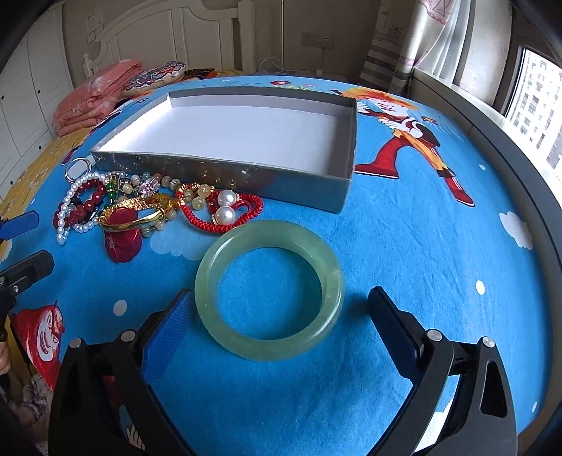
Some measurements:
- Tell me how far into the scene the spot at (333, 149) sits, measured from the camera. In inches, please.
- Its depth is about 7.7 inches.
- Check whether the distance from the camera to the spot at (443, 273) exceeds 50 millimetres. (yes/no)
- Yes
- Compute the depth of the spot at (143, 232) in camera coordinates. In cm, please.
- Roughly 13.3 centimetres.
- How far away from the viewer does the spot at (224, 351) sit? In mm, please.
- Depth: 98 millimetres.
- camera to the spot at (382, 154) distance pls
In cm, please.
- 19.9 centimetres.
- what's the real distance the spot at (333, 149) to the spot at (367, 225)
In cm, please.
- About 9.0 centimetres.
